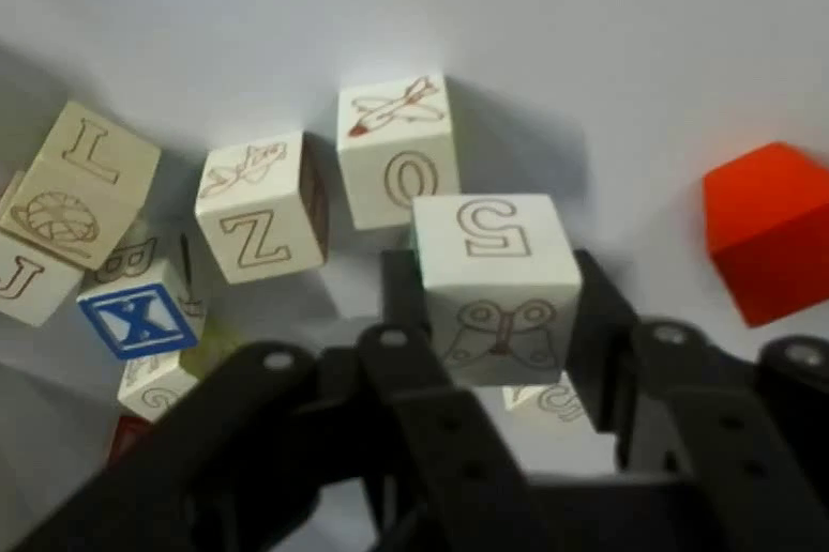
### Tell me how wide the pale wooden square seen at (497, 240) is.
A) 0.3 centimeters
B) 3.0 centimeters
C) 1.4 centimeters
D) 0.7 centimeters
B

### In terms of distance to the camera, which is greater: the pale wooden square seen at (497, 240) or the red block seen at (795, 235)?
A) the pale wooden square
B) the red block
B

